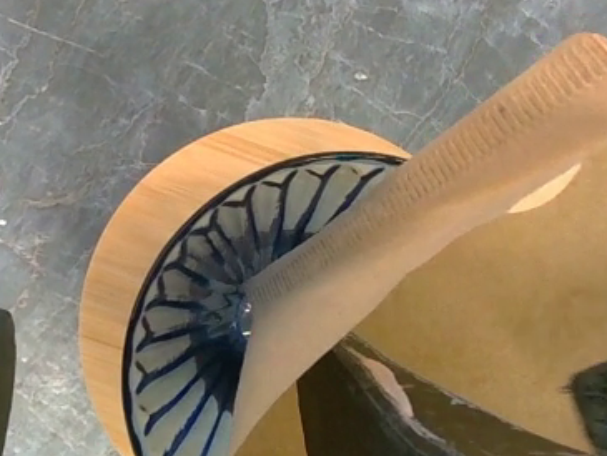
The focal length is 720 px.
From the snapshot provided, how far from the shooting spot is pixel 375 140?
209 mm

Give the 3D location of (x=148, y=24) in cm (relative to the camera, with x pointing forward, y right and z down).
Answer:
(29.6, -6.5, -8.6)

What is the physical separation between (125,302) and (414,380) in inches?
4.32

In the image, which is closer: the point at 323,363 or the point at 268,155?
the point at 323,363

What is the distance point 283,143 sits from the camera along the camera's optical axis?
20.3 centimetres

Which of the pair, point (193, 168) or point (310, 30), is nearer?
point (193, 168)

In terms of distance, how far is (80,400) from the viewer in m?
0.30

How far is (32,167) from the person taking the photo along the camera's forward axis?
0.941 feet

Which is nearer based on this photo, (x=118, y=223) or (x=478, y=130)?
(x=478, y=130)

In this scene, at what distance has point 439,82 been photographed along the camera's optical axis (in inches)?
12.89

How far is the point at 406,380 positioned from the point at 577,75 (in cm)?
6.4

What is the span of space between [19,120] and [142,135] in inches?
2.05

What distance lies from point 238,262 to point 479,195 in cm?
6.2

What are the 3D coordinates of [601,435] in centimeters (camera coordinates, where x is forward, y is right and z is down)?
(11.9, 4.4, 3.2)

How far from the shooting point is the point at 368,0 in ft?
1.04

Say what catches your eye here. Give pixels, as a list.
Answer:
- brown paper coffee filter [526, 250]
- round wooden collar [135, 250]

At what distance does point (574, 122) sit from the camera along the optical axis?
0.13 meters

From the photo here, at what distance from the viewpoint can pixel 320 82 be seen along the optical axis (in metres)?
0.32
